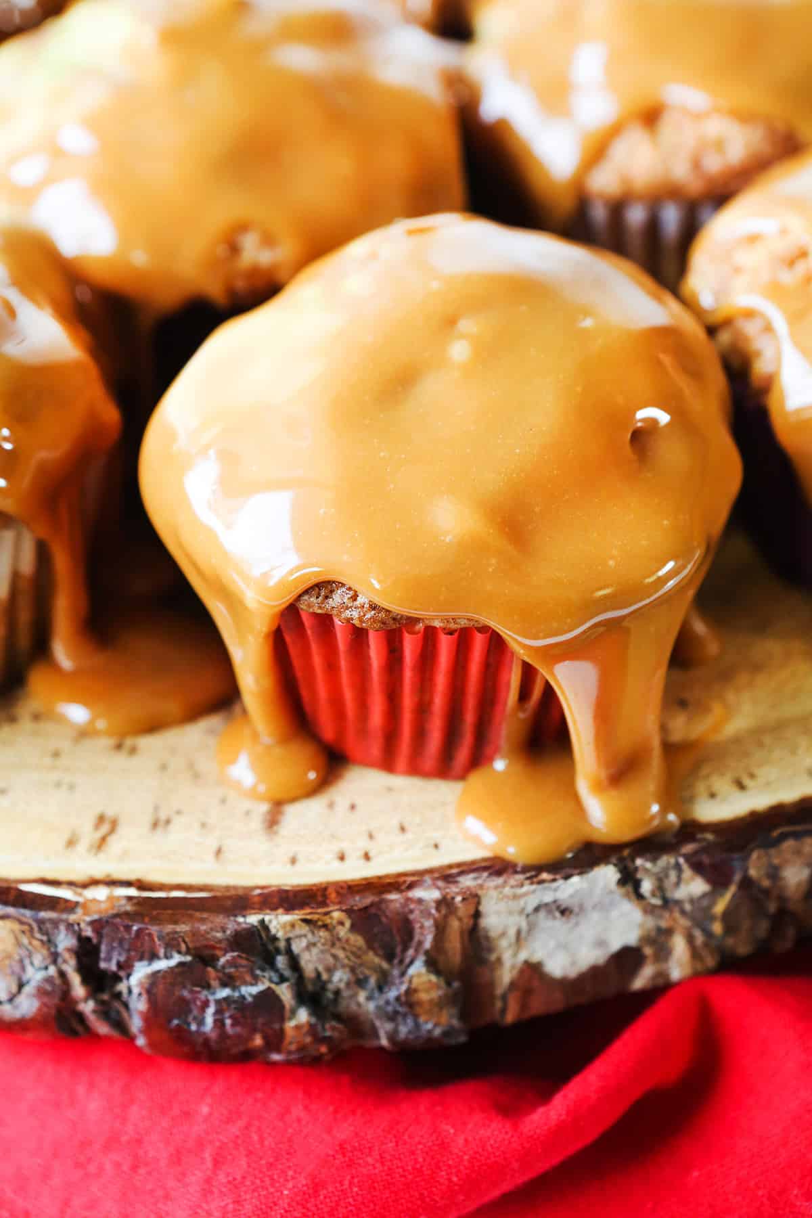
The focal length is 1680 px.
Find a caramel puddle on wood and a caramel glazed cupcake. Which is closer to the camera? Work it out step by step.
Caramel puddle on wood: pixel (138, 675), depth ≈ 27.3 cm
Caramel glazed cupcake: pixel (453, 522), depth ≈ 22.8 cm
Comparison: 22.8 < 27.3
Closer: caramel glazed cupcake
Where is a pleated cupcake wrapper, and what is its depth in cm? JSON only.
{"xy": [407, 693], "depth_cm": 25.0}
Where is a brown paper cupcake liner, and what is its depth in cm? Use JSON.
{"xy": [645, 231], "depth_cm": 30.5}
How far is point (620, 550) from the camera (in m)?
0.230
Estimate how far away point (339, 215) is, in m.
0.280
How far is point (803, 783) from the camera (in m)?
0.253
